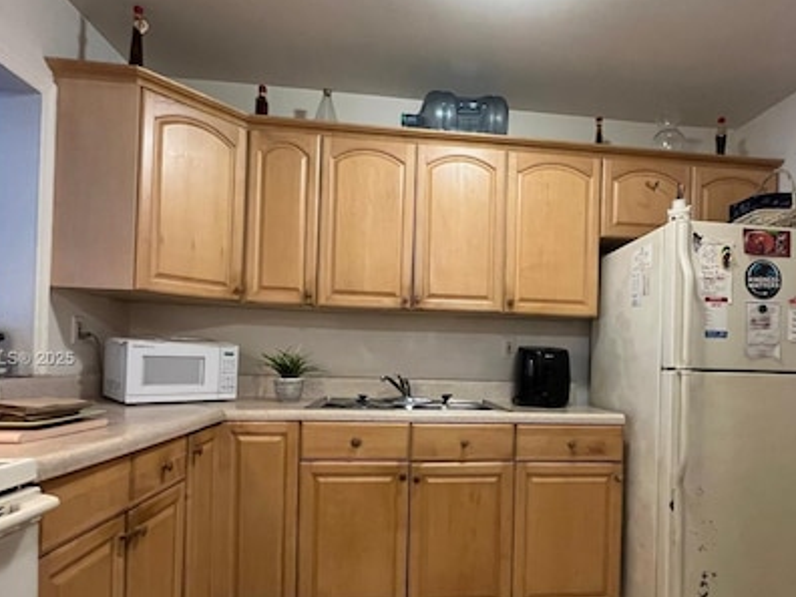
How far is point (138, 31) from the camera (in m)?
2.05
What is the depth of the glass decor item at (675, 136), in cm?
276.2
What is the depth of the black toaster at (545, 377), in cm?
253.1
